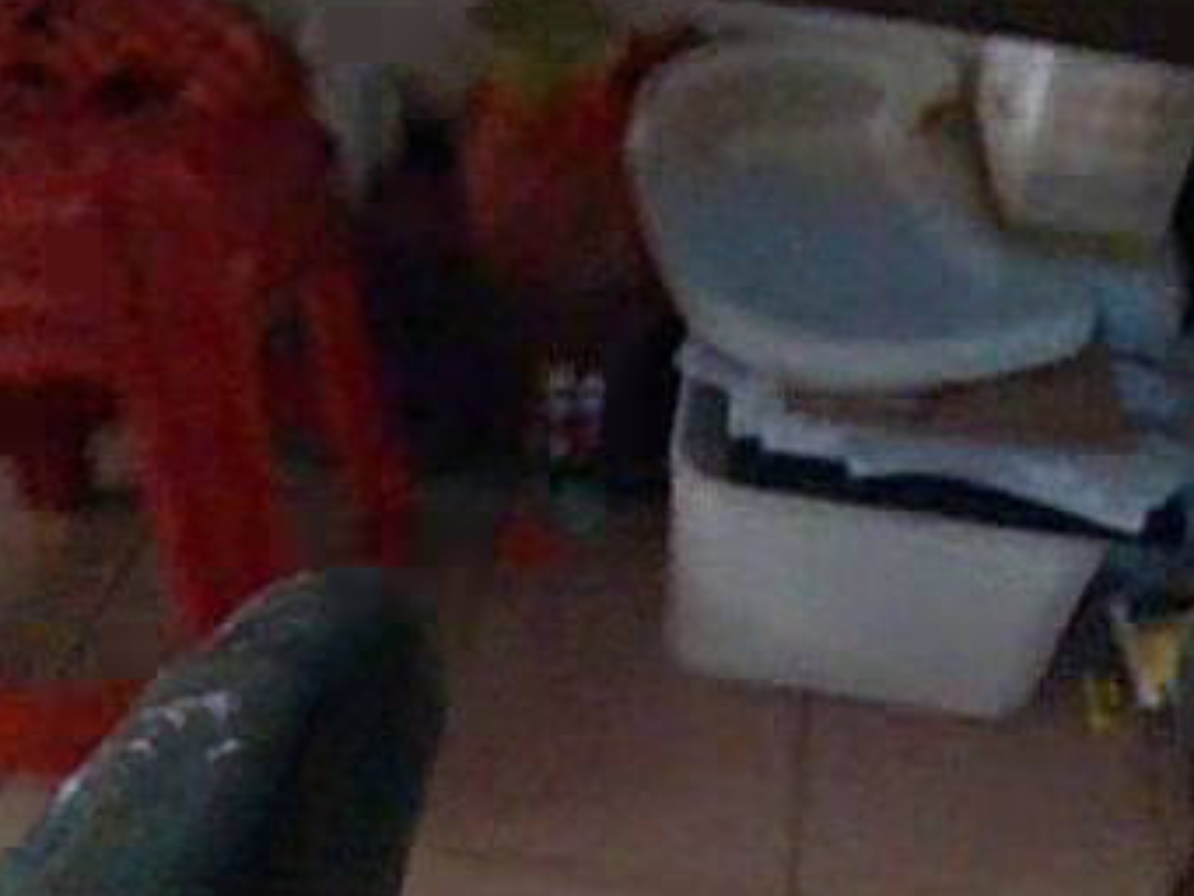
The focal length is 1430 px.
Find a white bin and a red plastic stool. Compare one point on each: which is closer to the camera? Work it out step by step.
White bin: at (800, 593), depth ~ 96.0 cm
Red plastic stool: at (43, 197), depth ~ 63.1 cm
Comparison: 63.1 < 96.0
Answer: red plastic stool
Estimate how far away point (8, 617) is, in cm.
97.6
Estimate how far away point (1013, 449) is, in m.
0.896
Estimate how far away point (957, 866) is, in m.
0.958
